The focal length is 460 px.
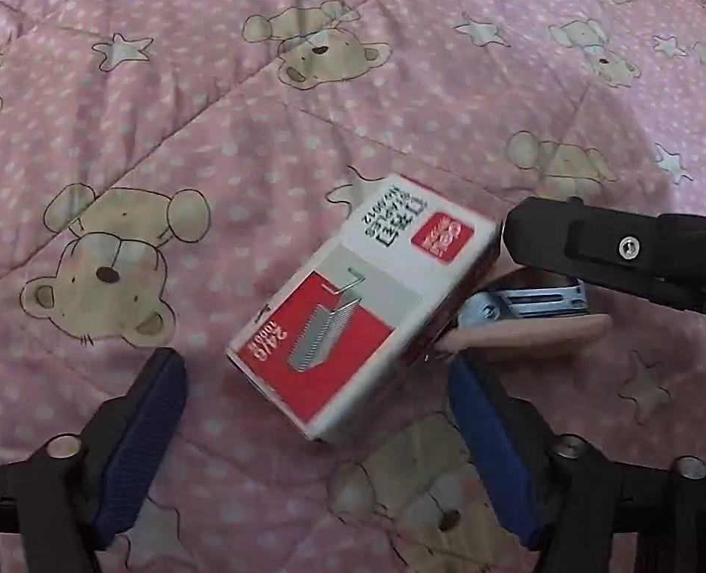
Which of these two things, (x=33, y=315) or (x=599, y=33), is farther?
(x=599, y=33)

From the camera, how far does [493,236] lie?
0.371 feet

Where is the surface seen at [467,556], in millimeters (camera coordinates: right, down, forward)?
(35, 80, 115)

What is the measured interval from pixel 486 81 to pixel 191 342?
0.550 feet

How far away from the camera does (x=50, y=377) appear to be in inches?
4.35

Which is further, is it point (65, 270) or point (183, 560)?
point (65, 270)

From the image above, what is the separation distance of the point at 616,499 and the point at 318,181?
129 millimetres

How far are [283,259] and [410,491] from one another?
7.9 centimetres

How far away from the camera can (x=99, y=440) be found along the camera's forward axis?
76mm

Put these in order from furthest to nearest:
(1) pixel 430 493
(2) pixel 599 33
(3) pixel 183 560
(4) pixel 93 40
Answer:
1. (2) pixel 599 33
2. (4) pixel 93 40
3. (1) pixel 430 493
4. (3) pixel 183 560

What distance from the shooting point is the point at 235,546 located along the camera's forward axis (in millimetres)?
105

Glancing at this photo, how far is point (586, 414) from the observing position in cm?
13.7

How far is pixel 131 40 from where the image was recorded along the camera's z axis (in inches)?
6.42

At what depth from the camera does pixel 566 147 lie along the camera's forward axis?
0.182 metres

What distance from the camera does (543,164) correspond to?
0.576 ft

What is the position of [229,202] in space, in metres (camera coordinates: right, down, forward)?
(-0.040, -0.027, 0.143)

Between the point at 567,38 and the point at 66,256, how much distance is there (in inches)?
10.95
